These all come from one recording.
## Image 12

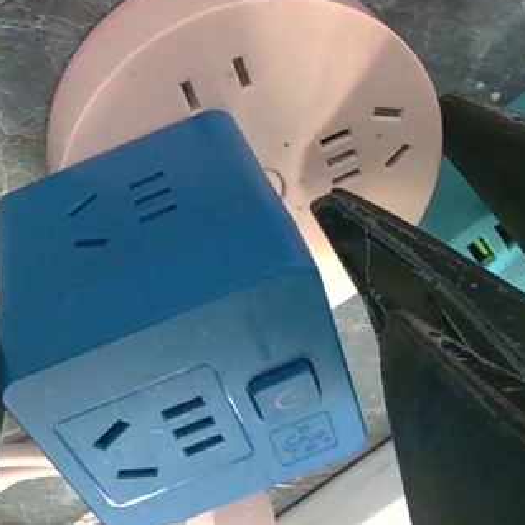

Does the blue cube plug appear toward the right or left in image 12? Left.
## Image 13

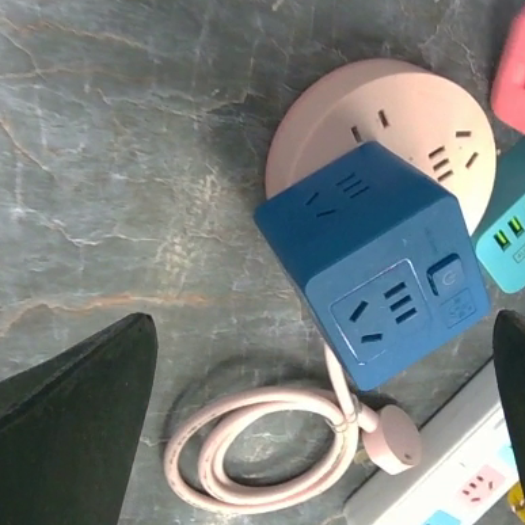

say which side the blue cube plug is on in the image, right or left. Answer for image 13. Right.
